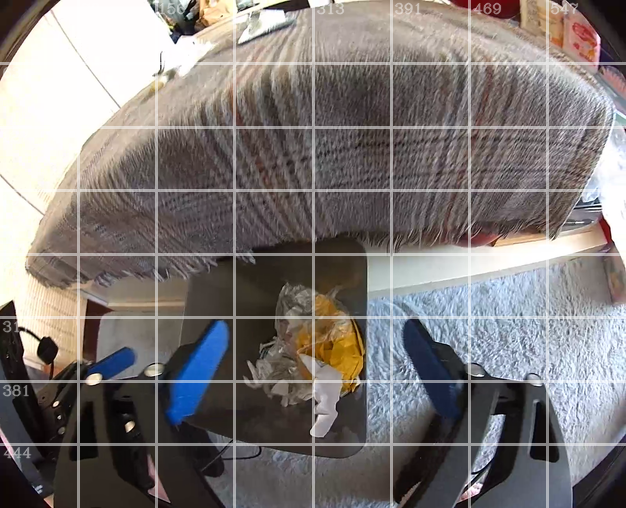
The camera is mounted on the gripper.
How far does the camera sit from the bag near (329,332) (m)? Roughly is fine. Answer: Approximately 0.19 m.
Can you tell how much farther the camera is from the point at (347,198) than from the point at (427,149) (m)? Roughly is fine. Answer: Approximately 0.04 m.
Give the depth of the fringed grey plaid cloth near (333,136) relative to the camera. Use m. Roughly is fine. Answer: Approximately 0.11 m.
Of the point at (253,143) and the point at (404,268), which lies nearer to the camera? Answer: The point at (253,143).
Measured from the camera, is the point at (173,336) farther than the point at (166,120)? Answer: Yes.
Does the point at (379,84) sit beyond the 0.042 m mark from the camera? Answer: Yes.
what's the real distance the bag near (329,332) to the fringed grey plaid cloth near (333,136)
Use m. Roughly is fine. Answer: Approximately 0.14 m.
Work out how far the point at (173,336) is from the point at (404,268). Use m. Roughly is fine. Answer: Approximately 0.52 m.
